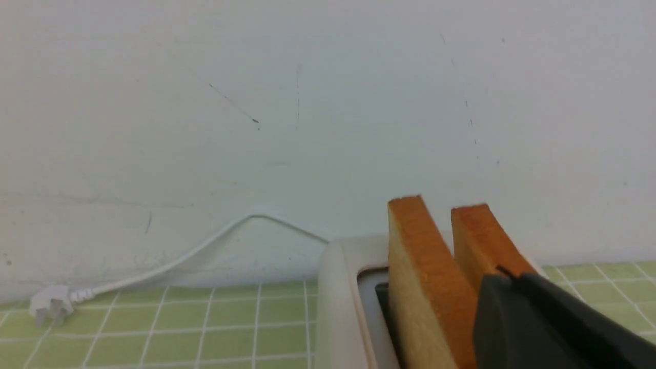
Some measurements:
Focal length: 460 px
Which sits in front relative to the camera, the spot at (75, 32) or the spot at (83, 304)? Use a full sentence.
Between the spot at (75, 32) and the spot at (83, 304), the one more in the foreground is the spot at (75, 32).
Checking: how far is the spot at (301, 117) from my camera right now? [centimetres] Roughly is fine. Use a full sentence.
From the lens, the spot at (301, 117) is about 43 cm away.
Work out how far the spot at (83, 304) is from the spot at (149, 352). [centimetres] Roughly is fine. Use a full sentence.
As the crow flies, the spot at (83, 304) to the spot at (149, 352) is 11 cm.
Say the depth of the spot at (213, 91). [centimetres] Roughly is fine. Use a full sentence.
The camera is separated from the spot at (213, 91) by 41 cm.
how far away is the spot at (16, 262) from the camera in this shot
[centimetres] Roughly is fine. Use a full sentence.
The distance between the lens and the spot at (16, 262) is 47 cm.
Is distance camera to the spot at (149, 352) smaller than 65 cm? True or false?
true
